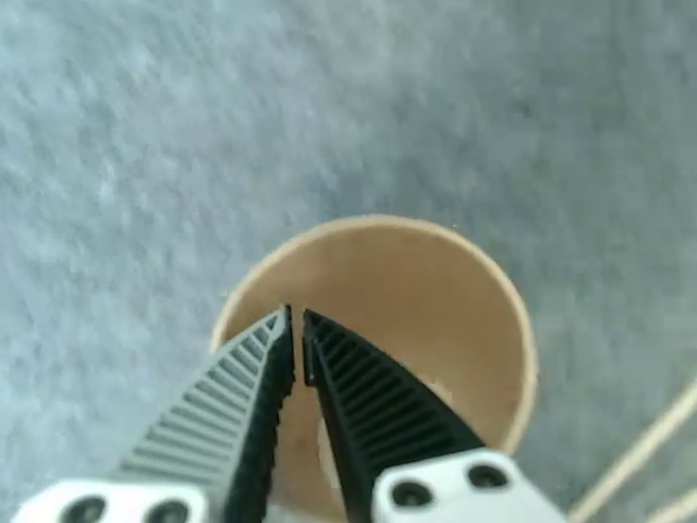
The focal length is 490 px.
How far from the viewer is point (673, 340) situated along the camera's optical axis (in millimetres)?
192

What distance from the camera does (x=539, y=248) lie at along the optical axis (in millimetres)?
179

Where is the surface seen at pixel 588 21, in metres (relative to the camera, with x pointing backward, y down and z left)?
(-0.156, -0.077, -0.077)

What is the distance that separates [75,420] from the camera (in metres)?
0.197

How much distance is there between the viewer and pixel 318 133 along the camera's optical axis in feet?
0.539

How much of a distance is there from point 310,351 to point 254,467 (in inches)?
1.42

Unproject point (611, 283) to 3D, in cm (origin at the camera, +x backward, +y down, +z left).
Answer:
(-18.4, 0.8, -9.9)

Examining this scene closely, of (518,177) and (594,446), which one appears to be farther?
(594,446)

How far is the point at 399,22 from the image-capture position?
0.155 metres

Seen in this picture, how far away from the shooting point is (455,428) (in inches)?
3.54

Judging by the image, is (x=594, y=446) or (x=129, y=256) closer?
(x=129, y=256)

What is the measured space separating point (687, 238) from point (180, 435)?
18.3 centimetres

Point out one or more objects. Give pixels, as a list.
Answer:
- brown paper cup (436, 295)

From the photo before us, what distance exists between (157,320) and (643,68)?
0.190 meters

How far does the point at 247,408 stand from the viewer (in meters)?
0.095

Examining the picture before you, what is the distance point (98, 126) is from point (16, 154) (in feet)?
0.097

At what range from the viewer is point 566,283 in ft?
0.601
